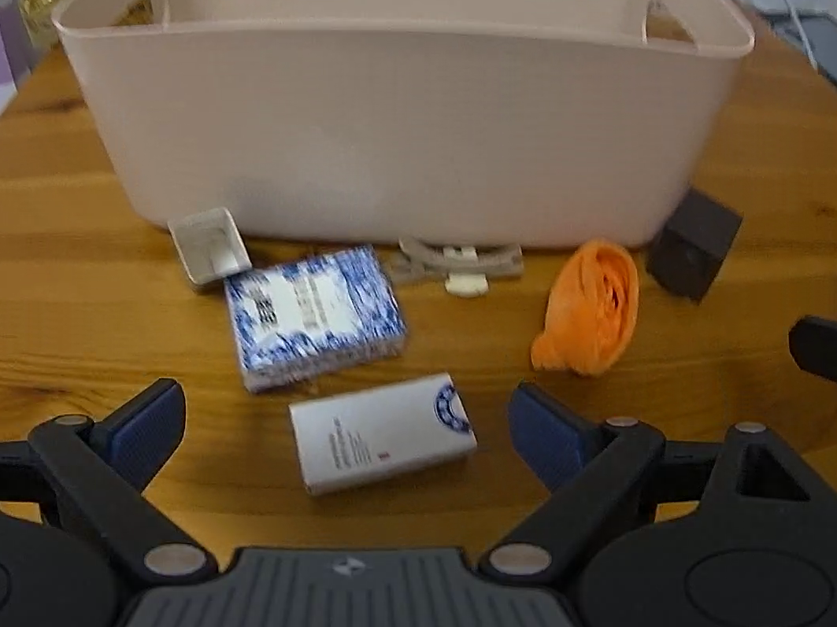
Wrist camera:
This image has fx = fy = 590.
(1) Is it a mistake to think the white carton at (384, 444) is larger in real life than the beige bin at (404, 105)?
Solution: Yes.
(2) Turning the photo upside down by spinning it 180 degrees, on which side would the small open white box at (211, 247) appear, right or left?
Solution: Right.
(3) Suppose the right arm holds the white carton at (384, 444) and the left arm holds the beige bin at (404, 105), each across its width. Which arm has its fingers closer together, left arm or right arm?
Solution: Right arm.
